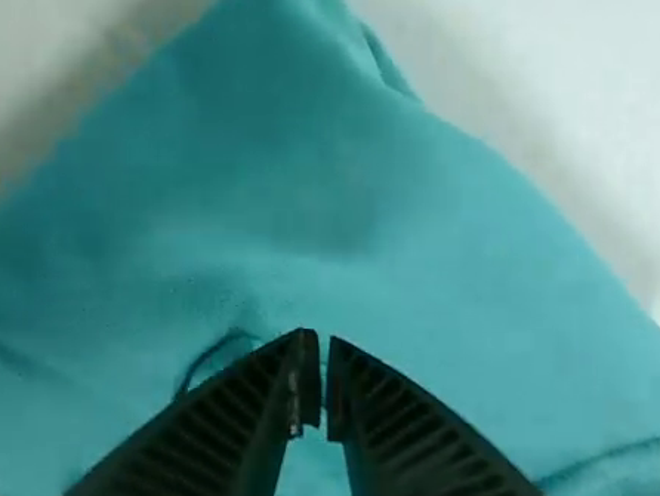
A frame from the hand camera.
For this image, determine the depth of the surface at 163,110.
About 15.3cm
So how far is the surface at 460,357 from the surface at 552,437?
About 3.5cm
is the surface at 256,129 further away than 20cm from cam
True or false?
False
Between the surface at 167,76 and the surface at 552,437, which is at greater depth?
The surface at 552,437
At what distance from the camera does the surface at 104,362 appear?
About 15.8cm
Tell me the distance from the viewpoint to the surface at 505,40.
About 16.7cm
Find the depth of the surface at 460,357.
About 16.9cm
How far is the surface at 256,129 to the surface at 163,110?
About 2.2cm
